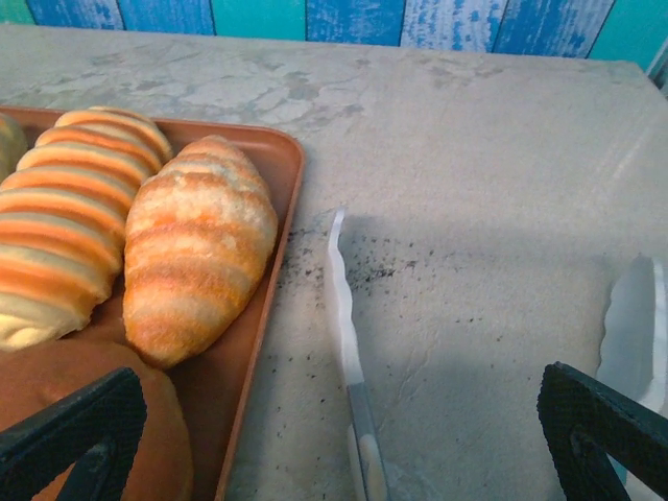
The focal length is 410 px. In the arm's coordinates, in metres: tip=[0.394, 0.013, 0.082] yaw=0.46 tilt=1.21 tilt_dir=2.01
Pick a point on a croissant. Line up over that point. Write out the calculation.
Croissant: pixel (198, 245)
Spot straight below the gripper: (331, 470)
Offset right in the picture ≈ -0.056 m
Offset up in the picture ≈ 0.074 m
Picture right, in the arm's axes = (cos(yaw), sin(yaw)) = (cos(0.46), sin(0.46)) = (0.896, 0.444)
Picture up, in the arm's axes = (-sin(yaw), cos(yaw)) = (-0.444, 0.896)
Move = offset right · picture right + offset up · picture up = -0.056 · (0.896, 0.444) + 0.074 · (-0.444, 0.896) = (-0.083, 0.041) m
Target = tip + move = (0.394, 0.013) + (-0.083, 0.041) = (0.311, 0.054) m
Distance to move = √((-0.083)² + 0.041²) = 0.093 m
Lined up to begin with (within 0.02 m)? 0.093 ≥ 0.02, so no
